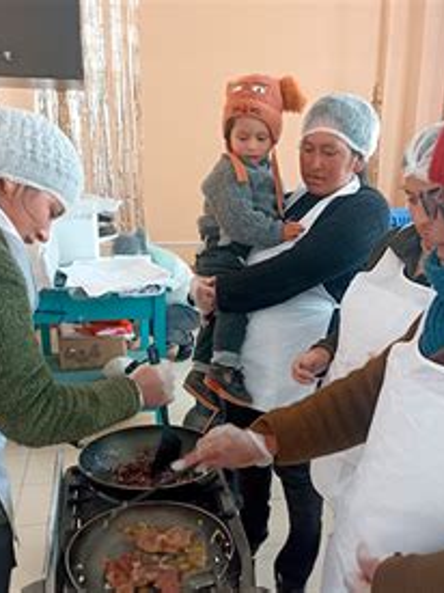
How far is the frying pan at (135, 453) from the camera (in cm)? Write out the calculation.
Edge pixels: (78, 456), (196, 443)
True size ≈ 22.9 cm
Size in the image = √((196 − 78)² + (456 − 443)²) = 119 px
Focal length ≈ 680 px
Distance = focal length × true size ÷ size in the image = 680 × 22.9 ÷ 119 = 130.9 cm
